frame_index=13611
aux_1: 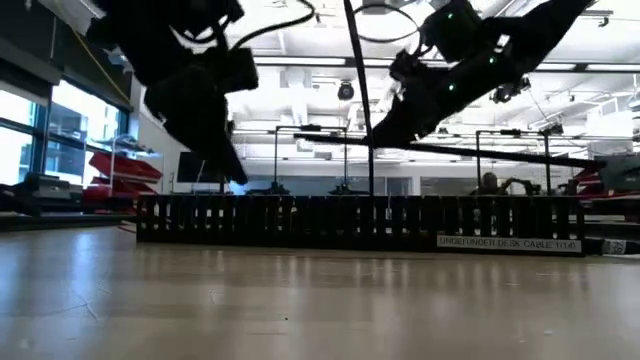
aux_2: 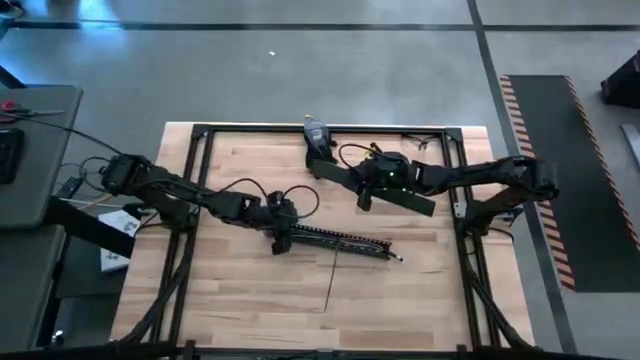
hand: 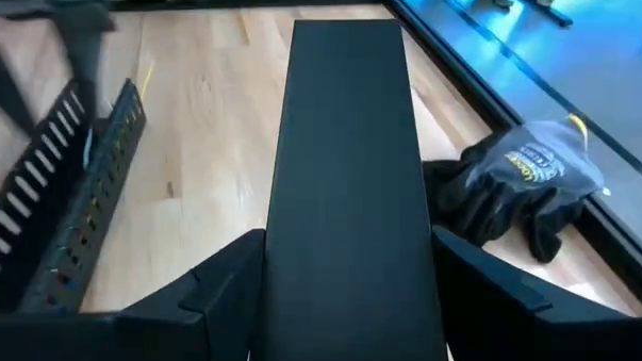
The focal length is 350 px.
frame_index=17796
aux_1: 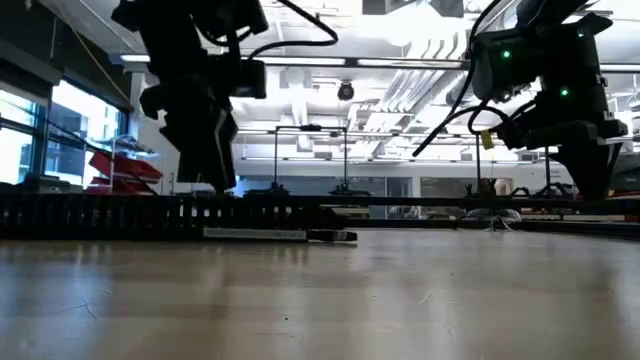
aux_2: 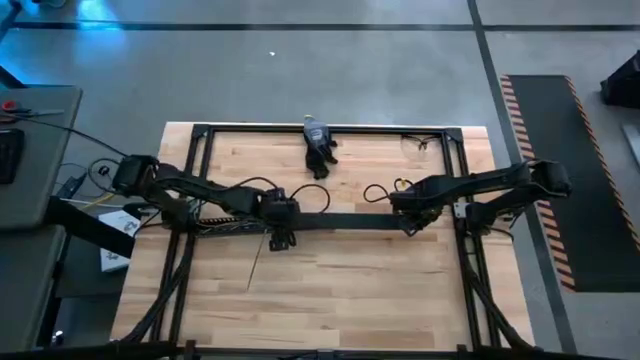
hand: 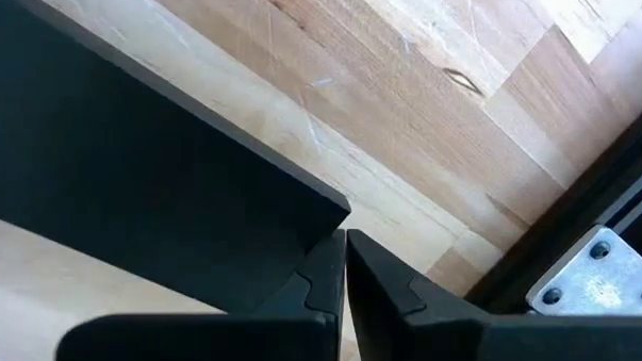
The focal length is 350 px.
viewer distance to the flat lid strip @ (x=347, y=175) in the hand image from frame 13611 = 107 millimetres
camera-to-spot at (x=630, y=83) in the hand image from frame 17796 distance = 158 millimetres
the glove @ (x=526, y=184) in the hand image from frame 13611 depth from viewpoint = 279 millimetres
